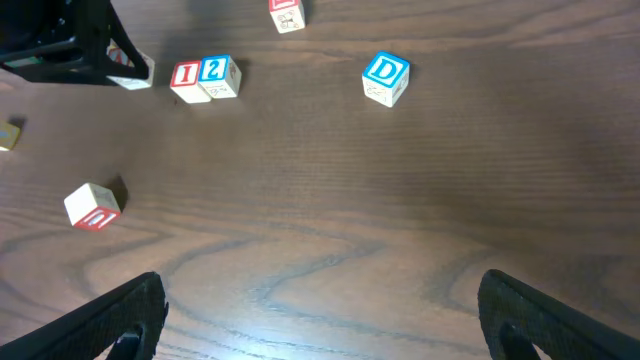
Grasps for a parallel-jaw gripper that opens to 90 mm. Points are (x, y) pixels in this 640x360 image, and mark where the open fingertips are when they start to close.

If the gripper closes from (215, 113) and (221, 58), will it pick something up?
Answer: Yes

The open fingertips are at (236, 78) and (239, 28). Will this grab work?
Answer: No

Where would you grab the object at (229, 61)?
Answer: [[174, 99], [252, 72]]

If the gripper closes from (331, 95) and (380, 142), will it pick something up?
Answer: No

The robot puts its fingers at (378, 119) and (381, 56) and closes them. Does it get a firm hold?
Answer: Yes

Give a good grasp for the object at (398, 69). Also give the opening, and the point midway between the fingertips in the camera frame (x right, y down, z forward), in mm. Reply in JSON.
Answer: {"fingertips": [[361, 65], [416, 106]], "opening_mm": 67, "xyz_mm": [64, -85, 293]}

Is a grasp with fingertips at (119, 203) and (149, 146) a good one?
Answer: No

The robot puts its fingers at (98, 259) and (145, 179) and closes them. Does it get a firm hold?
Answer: No

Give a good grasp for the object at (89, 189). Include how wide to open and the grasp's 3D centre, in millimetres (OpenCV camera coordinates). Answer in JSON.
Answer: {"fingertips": [[84, 238], [119, 181]], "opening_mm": 62, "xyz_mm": [-212, 30, 317]}

